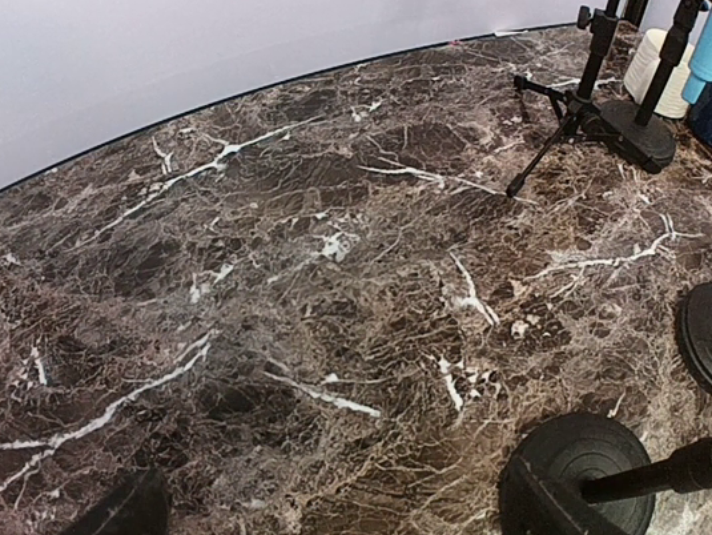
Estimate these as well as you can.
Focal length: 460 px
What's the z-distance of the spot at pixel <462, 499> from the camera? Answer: Maybe 261 millimeters.
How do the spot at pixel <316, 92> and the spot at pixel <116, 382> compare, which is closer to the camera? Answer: Should be the spot at pixel <116, 382>.
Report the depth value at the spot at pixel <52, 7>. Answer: I'd estimate 329 millimeters.
